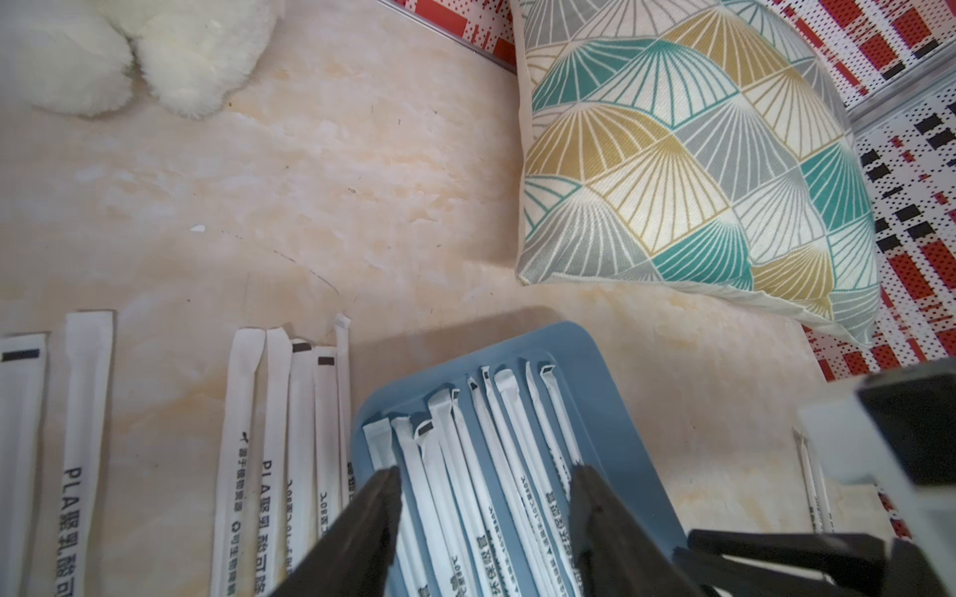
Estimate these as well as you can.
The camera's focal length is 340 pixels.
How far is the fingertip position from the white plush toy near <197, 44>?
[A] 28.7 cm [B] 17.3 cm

[A]

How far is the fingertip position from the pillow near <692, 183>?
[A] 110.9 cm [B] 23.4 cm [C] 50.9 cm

[B]

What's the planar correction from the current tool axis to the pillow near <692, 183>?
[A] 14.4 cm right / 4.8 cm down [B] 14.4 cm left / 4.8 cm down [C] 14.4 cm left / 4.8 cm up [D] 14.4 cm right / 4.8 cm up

[D]

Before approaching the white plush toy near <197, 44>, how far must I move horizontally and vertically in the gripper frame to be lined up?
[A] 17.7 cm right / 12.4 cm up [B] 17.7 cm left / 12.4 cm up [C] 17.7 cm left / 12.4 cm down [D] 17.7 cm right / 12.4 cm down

[B]

